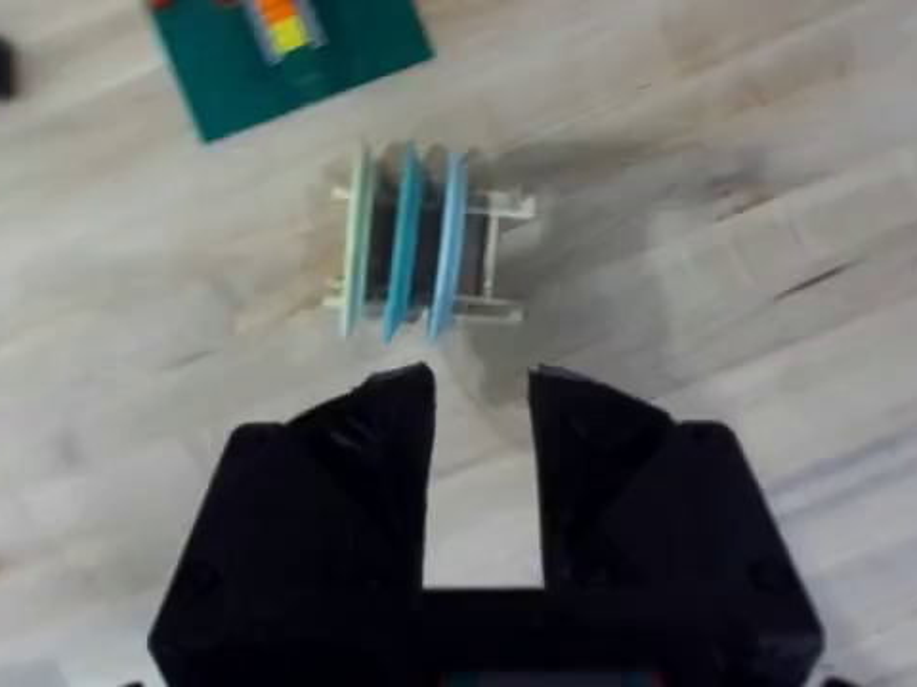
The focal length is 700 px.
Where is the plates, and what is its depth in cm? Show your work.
Pixel: (407, 241)
Edges: (394, 333), (416, 149)
Apparent size = √((416 − 394)² + (333 − 149)²) = 185 px
Real size ≈ 9.5 cm
Distance = focal length × real size / apparent size = 700 × 9.5 / 185 = 35.9 cm
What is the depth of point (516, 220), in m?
0.447
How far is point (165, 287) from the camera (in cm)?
45.7
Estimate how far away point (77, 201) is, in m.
0.456
